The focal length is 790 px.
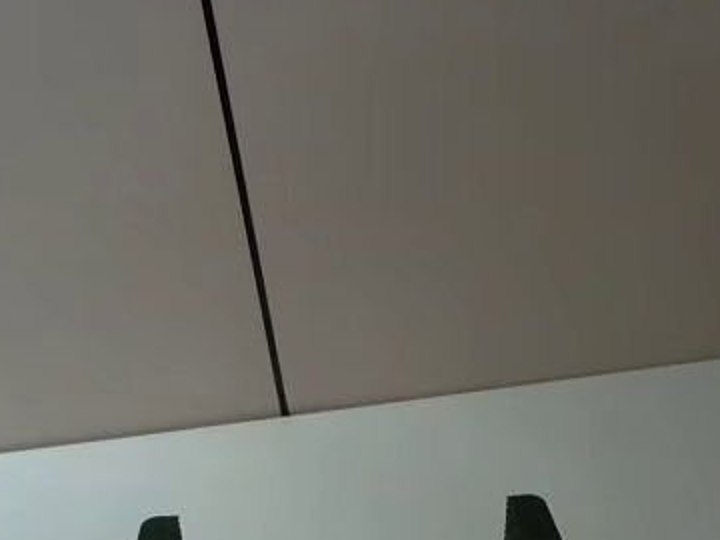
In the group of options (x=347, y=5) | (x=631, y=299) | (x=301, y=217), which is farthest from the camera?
(x=631, y=299)

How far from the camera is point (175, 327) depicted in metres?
0.432

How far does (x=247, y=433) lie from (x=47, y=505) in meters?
0.118

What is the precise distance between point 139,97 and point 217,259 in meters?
0.093

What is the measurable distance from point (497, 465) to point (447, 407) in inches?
1.98

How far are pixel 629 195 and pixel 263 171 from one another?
0.619 feet

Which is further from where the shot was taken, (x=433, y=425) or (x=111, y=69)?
(x=433, y=425)

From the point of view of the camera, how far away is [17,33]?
34.0cm

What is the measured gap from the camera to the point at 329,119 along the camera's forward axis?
14.78 inches

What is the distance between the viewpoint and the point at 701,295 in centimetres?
45.5

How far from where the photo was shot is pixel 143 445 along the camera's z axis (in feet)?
1.498

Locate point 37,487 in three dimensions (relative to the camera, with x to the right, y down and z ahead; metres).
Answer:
(-0.184, 0.124, 0.437)

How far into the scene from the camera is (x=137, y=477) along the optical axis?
1.434ft

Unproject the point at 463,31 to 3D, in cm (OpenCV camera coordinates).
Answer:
(4.6, -10.7, 35.9)

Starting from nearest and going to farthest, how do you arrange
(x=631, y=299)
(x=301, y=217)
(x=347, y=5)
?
(x=347, y=5), (x=301, y=217), (x=631, y=299)

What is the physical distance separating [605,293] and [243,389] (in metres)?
0.214

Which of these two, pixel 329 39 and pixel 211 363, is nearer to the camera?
pixel 329 39

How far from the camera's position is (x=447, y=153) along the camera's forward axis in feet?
1.283

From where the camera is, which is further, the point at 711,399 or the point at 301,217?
the point at 711,399

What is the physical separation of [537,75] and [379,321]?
156mm

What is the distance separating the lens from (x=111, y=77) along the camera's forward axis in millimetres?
355

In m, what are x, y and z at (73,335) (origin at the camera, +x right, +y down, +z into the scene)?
(-0.159, 0.036, 0.428)

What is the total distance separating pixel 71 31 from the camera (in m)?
0.342
